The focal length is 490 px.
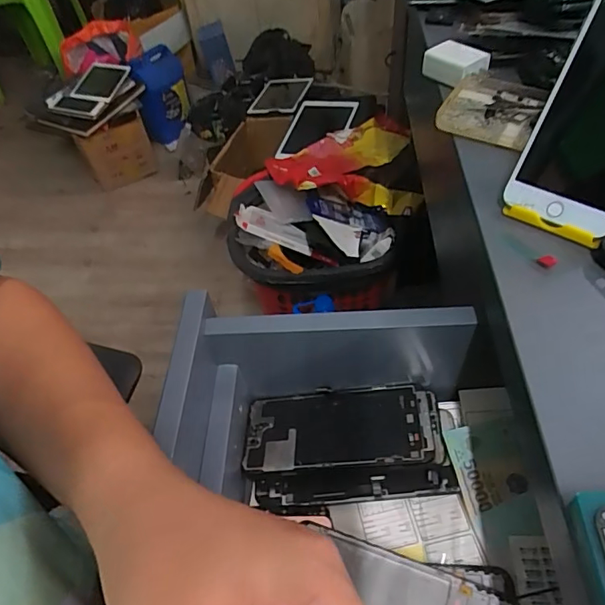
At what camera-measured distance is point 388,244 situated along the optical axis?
0.85 m

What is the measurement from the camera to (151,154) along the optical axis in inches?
64.34

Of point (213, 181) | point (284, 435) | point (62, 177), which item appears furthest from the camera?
point (62, 177)

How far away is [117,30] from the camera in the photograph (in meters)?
1.86

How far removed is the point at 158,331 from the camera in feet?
4.21

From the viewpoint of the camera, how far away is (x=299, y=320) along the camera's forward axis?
379 mm

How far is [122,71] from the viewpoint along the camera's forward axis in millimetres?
1591

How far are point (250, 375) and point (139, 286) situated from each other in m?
1.04

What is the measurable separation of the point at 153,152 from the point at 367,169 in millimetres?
1001

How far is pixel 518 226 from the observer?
1.155ft

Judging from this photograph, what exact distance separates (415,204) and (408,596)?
2.340 feet

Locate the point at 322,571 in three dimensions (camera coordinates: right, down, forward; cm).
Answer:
(0.8, 9.9, 18.0)

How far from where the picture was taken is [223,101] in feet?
5.54

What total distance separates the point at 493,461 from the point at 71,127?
1561 millimetres

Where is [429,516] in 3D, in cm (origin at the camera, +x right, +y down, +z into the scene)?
(9.7, 16.3, 37.1)

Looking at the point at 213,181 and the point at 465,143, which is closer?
the point at 465,143

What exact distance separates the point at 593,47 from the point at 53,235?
1566 mm

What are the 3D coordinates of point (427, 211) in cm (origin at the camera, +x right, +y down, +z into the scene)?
(23.0, -16.8, 91.2)

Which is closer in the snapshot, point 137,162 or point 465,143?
point 465,143

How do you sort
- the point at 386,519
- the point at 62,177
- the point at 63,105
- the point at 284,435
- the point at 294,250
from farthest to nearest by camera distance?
the point at 62,177 → the point at 63,105 → the point at 294,250 → the point at 284,435 → the point at 386,519

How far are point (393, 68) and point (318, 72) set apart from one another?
2.672ft

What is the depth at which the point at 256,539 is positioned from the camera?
18.6cm

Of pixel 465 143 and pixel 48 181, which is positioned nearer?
pixel 465 143
